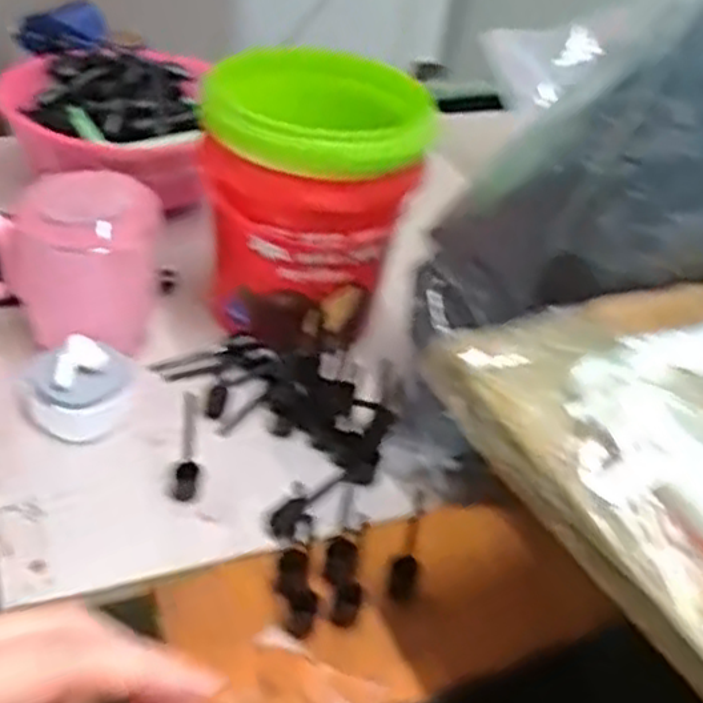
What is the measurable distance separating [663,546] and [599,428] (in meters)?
0.05

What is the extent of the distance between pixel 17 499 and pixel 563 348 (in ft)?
0.89

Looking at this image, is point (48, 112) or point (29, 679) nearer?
point (29, 679)

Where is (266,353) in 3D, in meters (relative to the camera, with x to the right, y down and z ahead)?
(-0.051, 0.001, 0.539)

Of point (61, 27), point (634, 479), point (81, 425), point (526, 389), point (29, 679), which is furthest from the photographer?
point (61, 27)

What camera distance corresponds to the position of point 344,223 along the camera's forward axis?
49.8 cm

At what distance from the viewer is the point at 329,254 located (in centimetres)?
50.9

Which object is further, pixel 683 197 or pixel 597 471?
pixel 683 197

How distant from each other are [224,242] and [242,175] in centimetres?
5.8

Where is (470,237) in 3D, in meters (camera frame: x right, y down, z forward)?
(0.062, -0.060, 0.471)

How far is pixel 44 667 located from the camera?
0.793 feet

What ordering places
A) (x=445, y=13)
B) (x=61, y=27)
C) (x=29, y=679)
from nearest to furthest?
(x=29, y=679)
(x=61, y=27)
(x=445, y=13)

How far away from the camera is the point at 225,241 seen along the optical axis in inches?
20.85

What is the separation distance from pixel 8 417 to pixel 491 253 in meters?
0.27

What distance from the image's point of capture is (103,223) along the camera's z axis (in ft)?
1.55

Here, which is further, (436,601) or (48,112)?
(48,112)

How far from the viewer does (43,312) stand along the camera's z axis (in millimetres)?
530

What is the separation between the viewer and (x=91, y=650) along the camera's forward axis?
0.810ft

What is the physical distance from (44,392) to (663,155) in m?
0.32

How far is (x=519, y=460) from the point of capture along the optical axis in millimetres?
318

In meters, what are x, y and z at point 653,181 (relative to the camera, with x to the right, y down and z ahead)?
(0.128, -0.072, 0.384)

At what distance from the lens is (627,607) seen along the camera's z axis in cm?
28.4

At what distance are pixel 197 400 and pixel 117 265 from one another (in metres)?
0.09
